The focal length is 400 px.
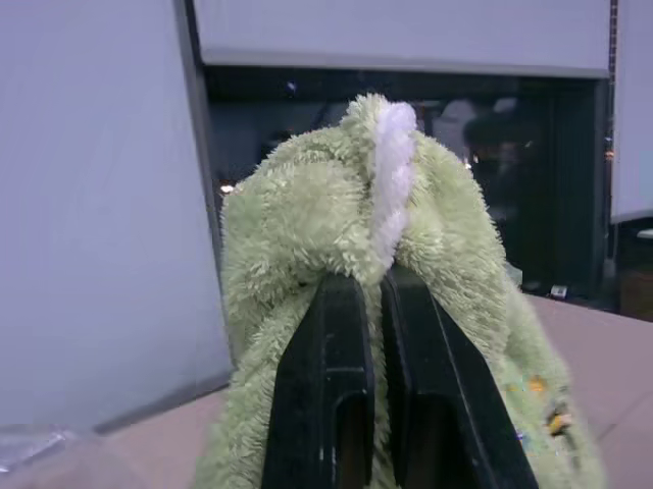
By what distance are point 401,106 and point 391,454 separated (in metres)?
0.08

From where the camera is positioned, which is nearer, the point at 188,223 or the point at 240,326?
the point at 240,326

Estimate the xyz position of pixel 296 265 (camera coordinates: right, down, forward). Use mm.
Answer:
(-7, 5, 96)

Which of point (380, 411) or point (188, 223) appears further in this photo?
point (188, 223)

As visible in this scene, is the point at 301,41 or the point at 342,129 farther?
the point at 301,41

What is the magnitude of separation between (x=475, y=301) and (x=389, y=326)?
0.03 metres

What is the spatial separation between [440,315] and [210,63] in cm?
74.2

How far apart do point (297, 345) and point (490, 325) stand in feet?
0.16

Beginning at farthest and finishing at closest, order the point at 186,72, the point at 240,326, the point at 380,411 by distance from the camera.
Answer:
the point at 186,72 → the point at 240,326 → the point at 380,411

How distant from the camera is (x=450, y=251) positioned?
9.6 cm

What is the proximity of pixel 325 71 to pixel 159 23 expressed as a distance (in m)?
0.33

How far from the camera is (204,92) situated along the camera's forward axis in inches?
27.20

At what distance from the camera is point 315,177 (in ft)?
0.34

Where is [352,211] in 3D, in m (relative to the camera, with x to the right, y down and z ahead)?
(0.006, -0.008, 0.096)

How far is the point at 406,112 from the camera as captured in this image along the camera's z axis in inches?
4.13

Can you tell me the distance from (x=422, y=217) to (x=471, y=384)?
0.05m

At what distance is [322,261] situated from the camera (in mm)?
92

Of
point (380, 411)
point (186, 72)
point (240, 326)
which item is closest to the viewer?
point (380, 411)

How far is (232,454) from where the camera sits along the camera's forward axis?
2.91 inches

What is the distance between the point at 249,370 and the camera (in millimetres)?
88

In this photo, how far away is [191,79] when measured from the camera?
26.58 inches

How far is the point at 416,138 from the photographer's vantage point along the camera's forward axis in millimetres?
108

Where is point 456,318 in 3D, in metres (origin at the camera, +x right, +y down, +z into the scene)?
(0.029, 0.016, 0.091)
